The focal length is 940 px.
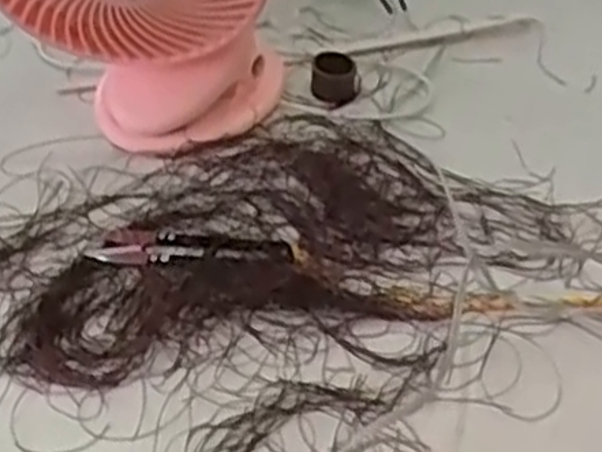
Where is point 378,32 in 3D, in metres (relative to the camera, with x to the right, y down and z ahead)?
(0.048, -0.121, 0.593)

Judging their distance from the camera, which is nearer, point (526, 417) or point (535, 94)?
point (526, 417)

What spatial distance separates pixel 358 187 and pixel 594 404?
0.15 metres

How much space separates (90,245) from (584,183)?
0.25 metres

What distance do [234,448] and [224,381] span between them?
0.098 ft

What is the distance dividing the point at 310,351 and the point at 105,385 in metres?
0.09

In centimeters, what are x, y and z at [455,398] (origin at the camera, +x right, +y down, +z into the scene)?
(6.3, 7.1, 39.8)

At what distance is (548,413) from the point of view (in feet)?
1.30

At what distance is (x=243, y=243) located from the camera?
1.484 feet

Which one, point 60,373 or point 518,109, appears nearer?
point 60,373

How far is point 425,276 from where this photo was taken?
0.45 m

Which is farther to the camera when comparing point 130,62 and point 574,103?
point 574,103

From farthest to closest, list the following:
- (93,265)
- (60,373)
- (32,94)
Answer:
(32,94), (93,265), (60,373)

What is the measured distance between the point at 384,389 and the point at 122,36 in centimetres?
21.5

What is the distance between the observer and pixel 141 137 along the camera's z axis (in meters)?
0.50

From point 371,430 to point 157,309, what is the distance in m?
0.11

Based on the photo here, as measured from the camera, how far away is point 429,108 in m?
0.53

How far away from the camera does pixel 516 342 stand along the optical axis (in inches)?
16.43

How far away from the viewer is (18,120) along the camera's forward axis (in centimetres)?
51.3

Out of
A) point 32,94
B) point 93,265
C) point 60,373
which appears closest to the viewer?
point 60,373

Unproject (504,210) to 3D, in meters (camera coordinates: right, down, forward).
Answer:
(0.099, -0.008, 0.474)

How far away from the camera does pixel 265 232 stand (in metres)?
0.46

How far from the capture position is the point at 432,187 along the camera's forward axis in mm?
478
